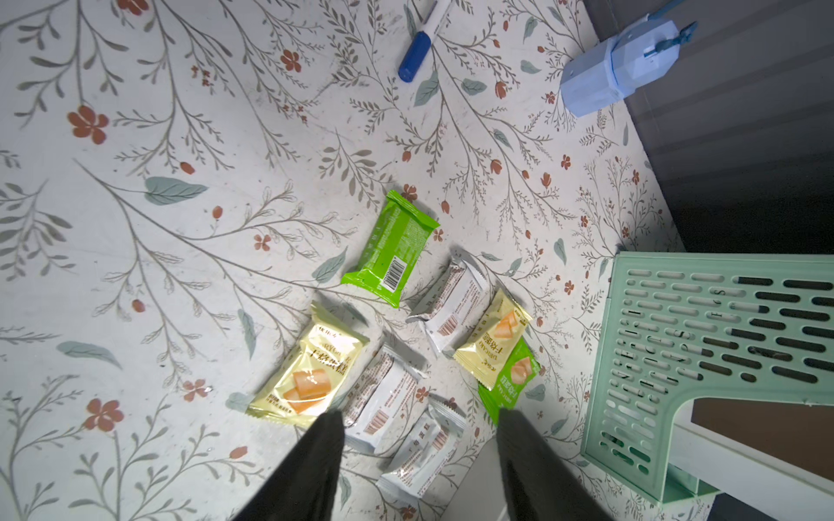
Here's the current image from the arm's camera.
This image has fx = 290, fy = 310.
Q: Which side of the gripper, right or left, faces away from the small yellow packet located at [482, 355] in the camera image?
A: left
Q: After a vertical cut through the gripper's center, which piece, left or right, should I keep to get rid of the small yellow packet located at [482, 355]?
A: left
